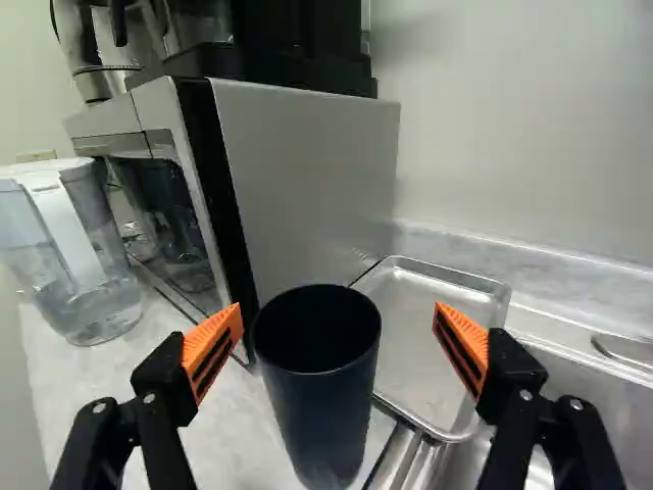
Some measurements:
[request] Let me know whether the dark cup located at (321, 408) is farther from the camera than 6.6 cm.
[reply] Yes
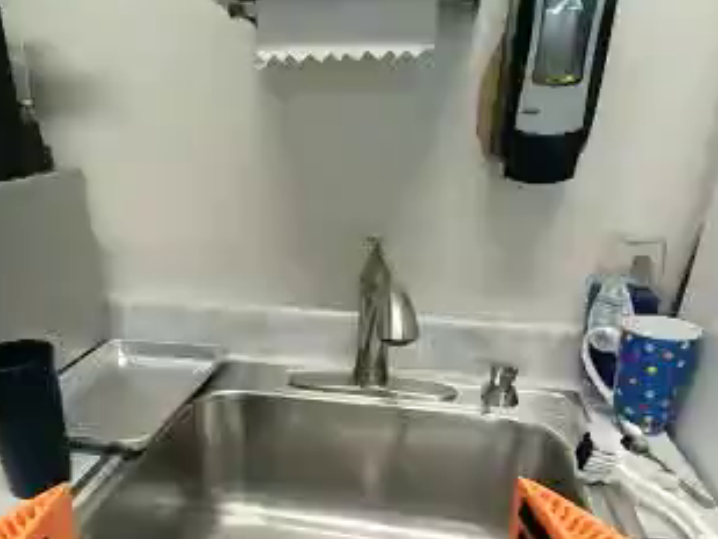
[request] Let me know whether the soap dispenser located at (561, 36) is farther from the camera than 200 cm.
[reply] No
